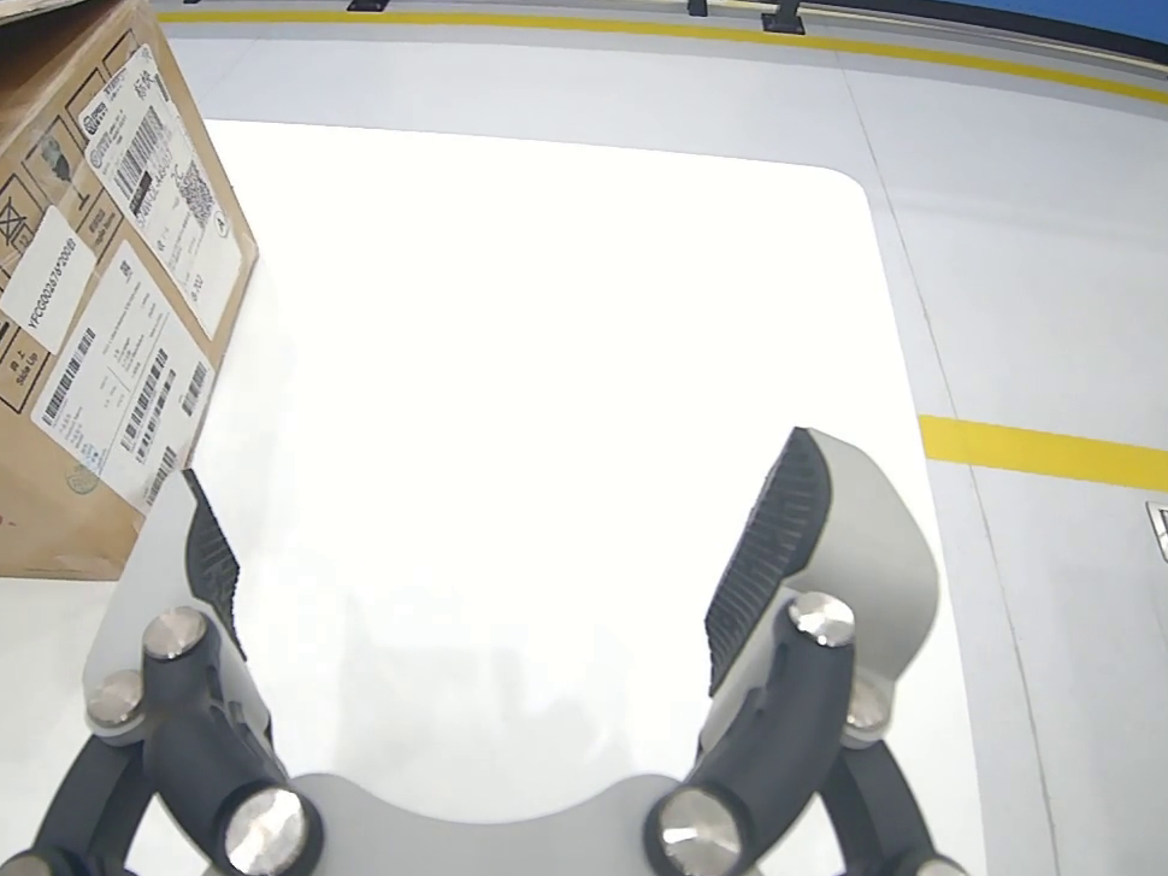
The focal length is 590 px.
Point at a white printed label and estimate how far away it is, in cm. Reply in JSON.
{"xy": [140, 153], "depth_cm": 25.6}
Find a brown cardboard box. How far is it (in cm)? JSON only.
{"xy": [6, 251], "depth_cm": 18.7}
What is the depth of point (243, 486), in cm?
30.2
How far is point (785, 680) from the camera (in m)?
0.07
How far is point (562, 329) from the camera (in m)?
0.35
